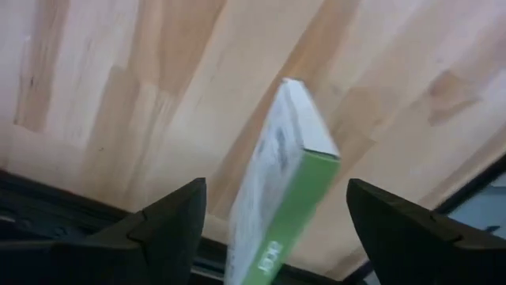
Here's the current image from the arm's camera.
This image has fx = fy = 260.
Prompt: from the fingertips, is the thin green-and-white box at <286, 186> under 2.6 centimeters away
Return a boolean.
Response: True

